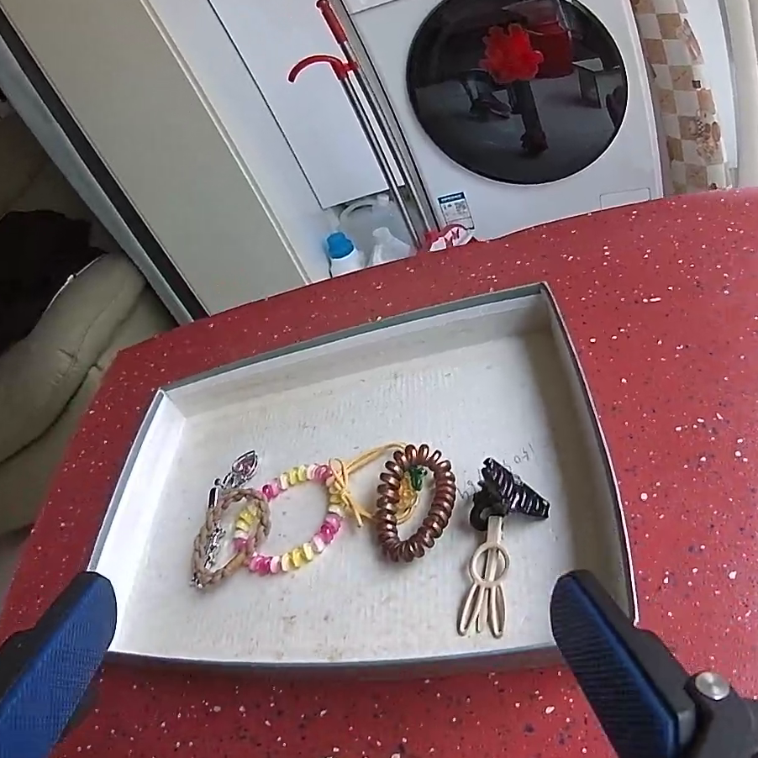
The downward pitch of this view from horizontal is 40°.
